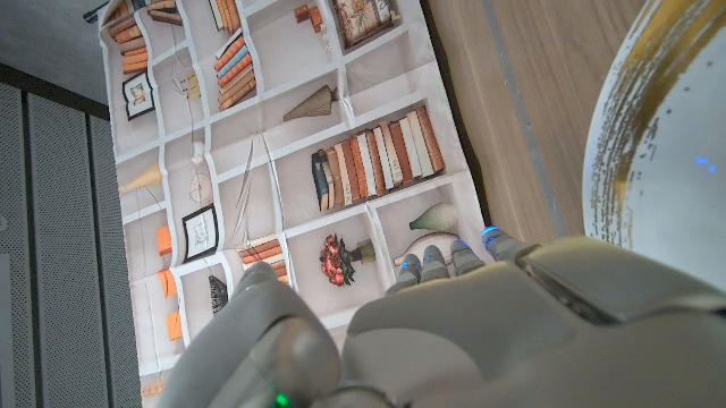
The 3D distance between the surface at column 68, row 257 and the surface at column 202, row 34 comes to 105.9 cm.
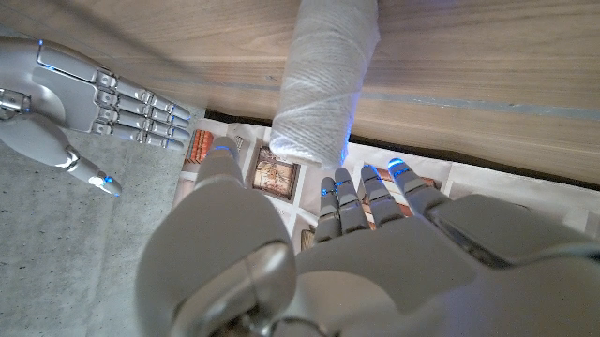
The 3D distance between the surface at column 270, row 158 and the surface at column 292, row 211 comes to 15.0 cm.
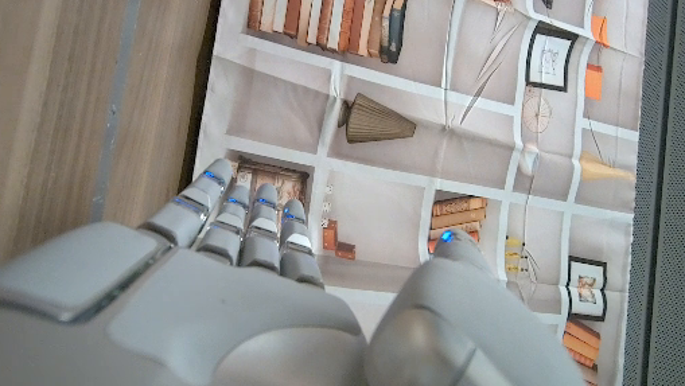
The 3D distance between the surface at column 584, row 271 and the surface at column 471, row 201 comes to 27.4 cm.
